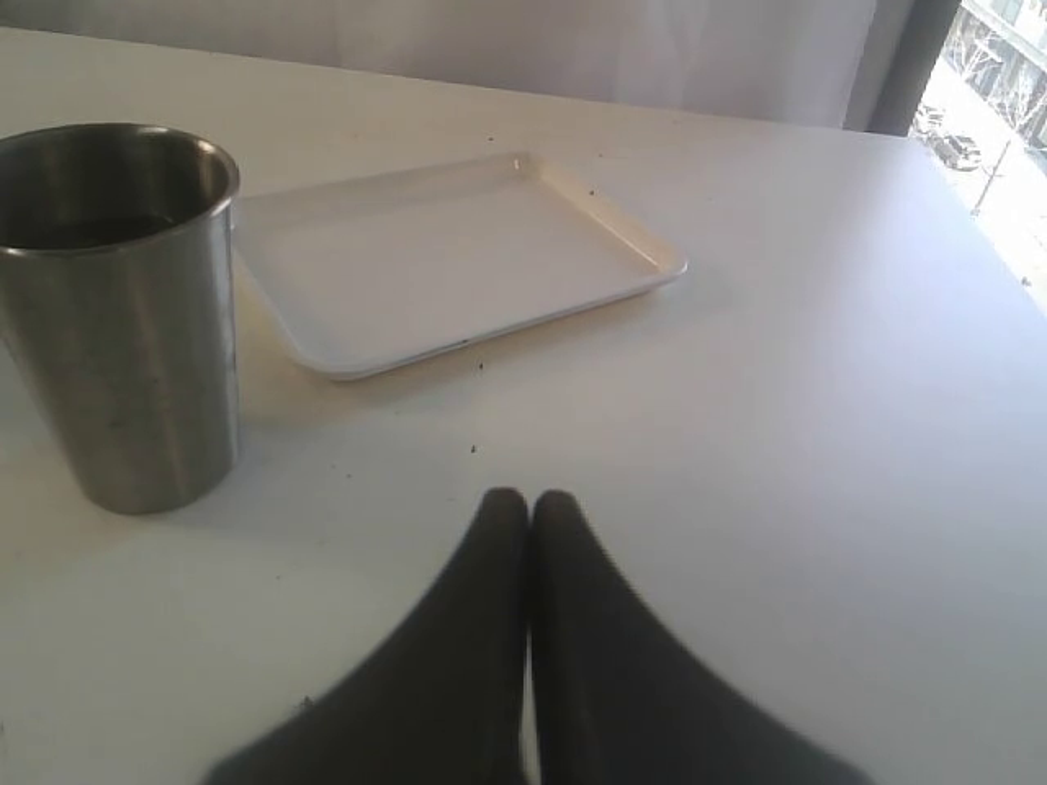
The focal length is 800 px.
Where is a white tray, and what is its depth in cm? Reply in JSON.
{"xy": [450, 255], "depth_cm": 48.0}
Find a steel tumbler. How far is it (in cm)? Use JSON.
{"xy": [123, 313], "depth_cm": 24.3}
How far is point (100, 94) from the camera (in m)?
0.625
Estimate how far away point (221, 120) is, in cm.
60.8
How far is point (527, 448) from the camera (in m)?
0.354
